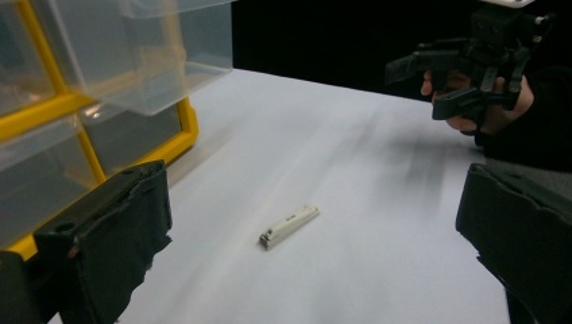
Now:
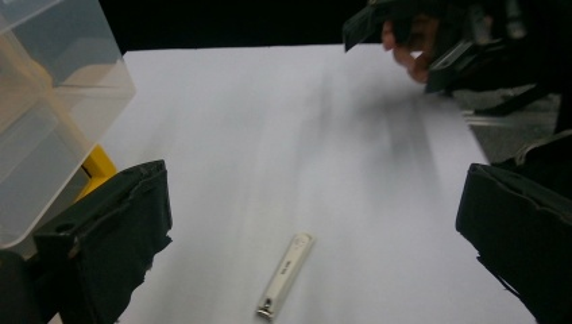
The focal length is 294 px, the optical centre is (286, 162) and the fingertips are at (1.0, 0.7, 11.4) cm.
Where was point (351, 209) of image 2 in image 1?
[356, 203]
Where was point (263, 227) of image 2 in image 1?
[285, 194]
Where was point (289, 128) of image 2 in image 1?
[330, 141]
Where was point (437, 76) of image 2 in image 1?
[441, 105]
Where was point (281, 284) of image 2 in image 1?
[283, 225]
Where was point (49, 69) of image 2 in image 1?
[187, 51]
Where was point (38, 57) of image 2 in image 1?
[186, 43]
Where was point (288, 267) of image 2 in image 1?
[292, 218]
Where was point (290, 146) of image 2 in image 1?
[326, 152]
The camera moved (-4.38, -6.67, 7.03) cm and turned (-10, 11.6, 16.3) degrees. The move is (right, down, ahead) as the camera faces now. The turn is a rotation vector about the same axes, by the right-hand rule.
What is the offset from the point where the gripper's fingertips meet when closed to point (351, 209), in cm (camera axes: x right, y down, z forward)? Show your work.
In image 1: (356, 203)
Lens distortion: small
Corrected for the turn = (356, 203) rotated by (10, -11.6, -16.3) degrees = (297, 139)
Disparity in y = 139 - 209 = -70 px
Pixels from centre = 139 - 162 = -23 px
Depth = (focal length · move down - pixels from centre · move ahead) / disparity = (294 · (-6.67) - (-23) · 7.03) / (-70) = (-1960.98 - (-161.69)) / (-70) = -1799.29 / (-70) = 25.7 cm
Right of the camera = (x - centre x) · depth / focal length = (351 - 286) · 25.7 / 294 = 5.7 cm
Down from the camera = (y - centre y) · depth / focal length = (209 - 162) · 25.7 / 294 = 4.1 cm
Offset = (right, down, depth) - fingertips = (5.7, 4.1, 25.7) - (1.0, 0.7, 11.4) = (4.7, 3.4, 14.3) cm
Between the fingers? no
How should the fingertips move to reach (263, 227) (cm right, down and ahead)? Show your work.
In image 1: (285, 194)
Lens distortion: small
Corrected for the turn = (285, 194) rotated by (10, -11.6, -16.3) degrees = (227, 151)
Disparity in y = 151 - 227 = -76 px
Pixels from centre = 151 - 162 = -11 px
Depth = (focal length · move down - pixels from centre · move ahead) / disparity = (294 · (-6.67) - (-11) · 7.03) / (-76) = (-1960.98 - (-77.33)) / (-76) = -1883.65 / (-76) = 24.8 cm
Right of the camera = (x - centre x) · depth / focal length = (263 - 286) · 24.8 / 294 = -1.9 cm
Down from the camera = (y - centre y) · depth / focal length = (227 - 162) · 24.8 / 294 = 5.5 cm
Offset = (right, down, depth) - fingertips = (-1.9, 5.5, 24.8) - (1.0, 0.7, 11.4) = (-2.9, 4.8, 13.4) cm
Between the fingers? no
